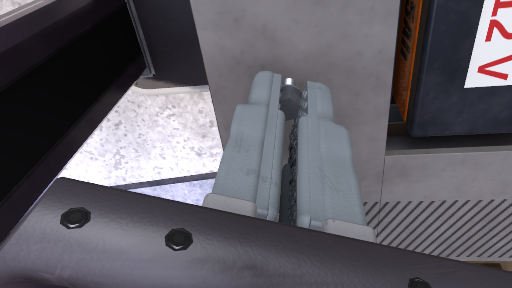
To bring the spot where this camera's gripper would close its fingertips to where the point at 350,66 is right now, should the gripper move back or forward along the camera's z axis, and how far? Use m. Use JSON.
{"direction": "forward", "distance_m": 0.031}

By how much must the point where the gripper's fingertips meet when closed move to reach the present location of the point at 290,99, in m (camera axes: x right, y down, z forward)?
(0.001, -0.002, -0.009)

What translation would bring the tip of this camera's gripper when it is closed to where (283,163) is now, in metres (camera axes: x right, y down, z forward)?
(0.004, 0.028, 0.073)

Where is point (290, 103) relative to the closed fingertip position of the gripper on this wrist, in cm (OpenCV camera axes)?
(0.1, 0.0, -0.8)

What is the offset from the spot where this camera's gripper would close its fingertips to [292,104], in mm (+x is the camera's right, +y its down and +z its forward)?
(2, 0, -8)

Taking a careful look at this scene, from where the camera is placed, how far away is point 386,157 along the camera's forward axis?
0.214 metres

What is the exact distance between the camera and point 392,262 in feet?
0.218

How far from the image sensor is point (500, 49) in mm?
173

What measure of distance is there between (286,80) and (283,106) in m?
0.022

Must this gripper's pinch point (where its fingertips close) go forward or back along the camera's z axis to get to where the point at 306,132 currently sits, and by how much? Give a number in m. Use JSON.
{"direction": "back", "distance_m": 0.038}

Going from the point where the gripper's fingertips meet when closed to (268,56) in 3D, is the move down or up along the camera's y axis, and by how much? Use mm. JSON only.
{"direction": "up", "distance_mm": 29}

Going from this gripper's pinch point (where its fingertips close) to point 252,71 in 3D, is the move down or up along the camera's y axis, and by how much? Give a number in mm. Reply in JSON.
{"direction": "up", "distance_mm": 22}

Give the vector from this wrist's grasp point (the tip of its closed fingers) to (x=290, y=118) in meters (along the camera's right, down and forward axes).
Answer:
(0.001, 0.006, -0.004)

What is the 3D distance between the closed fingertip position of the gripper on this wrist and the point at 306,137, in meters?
0.043

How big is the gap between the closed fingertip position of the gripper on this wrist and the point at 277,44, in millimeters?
44

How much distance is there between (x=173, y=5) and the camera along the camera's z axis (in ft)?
2.785

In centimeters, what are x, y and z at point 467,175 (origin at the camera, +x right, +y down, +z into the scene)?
(12.8, 1.9, 21.6)

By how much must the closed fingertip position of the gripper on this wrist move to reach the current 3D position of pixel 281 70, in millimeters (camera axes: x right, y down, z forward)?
(1, -23, 36)
